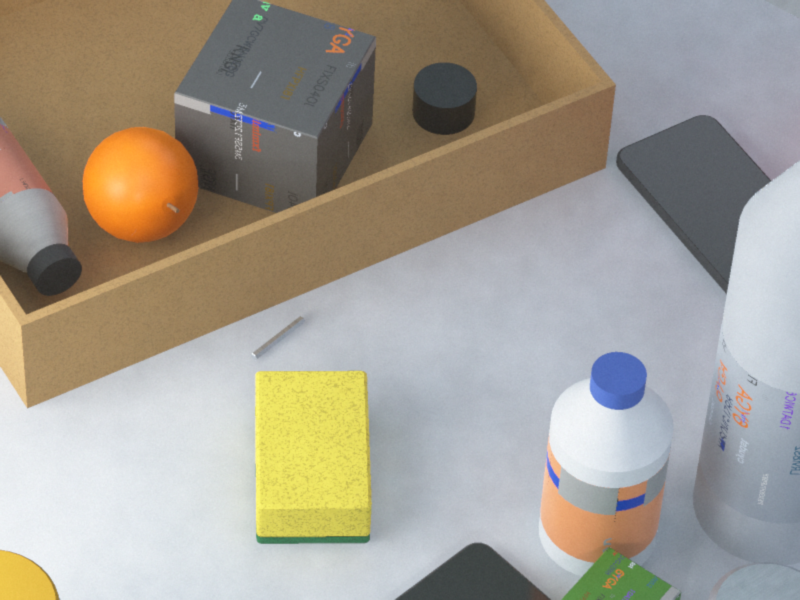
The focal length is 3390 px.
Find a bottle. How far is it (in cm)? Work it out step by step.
Pixel: (605, 466)
Endpoints: (547, 456), (666, 473)
Size in the image = sqrt((666 - 547)^2 + (473 - 456)^2) = 120 px
True size: about 6.6 cm
Depth = focal length * true size / size in the image = 3390 * 6.6 / 120 = 186.4 cm
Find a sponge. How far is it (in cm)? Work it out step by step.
Pixel: (312, 457)
Endpoints: (313, 371), (313, 543)
Size in the image = 543 - 371 = 172 px
True size: about 10.3 cm
Depth = focal length * true size / size in the image = 3390 * 10.3 / 172 = 203.0 cm
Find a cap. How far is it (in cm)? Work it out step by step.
Pixel: (444, 98)
Endpoints: (442, 134), (446, 62)
Size in the image = sqrt((446 - 442)^2 + (134 - 62)^2) = 72 px
True size: about 4.6 cm
Depth = focal length * true size / size in the image = 3390 * 4.6 / 72 = 216.6 cm
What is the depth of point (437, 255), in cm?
205.9
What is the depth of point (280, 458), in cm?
190.9
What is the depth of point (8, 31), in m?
2.165
